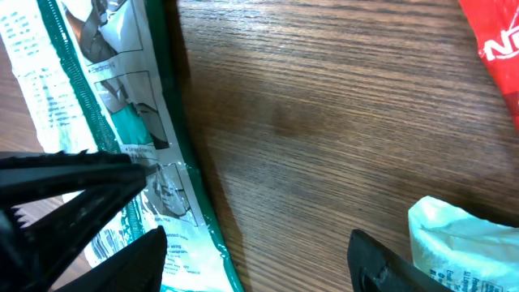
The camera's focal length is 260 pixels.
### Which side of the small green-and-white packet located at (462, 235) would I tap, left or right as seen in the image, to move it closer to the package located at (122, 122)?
right

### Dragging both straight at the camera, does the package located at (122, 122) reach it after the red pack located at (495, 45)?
yes

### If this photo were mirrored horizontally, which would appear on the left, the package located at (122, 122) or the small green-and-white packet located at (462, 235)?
the small green-and-white packet

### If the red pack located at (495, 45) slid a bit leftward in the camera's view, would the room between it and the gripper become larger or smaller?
smaller

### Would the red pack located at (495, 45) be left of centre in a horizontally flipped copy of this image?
yes

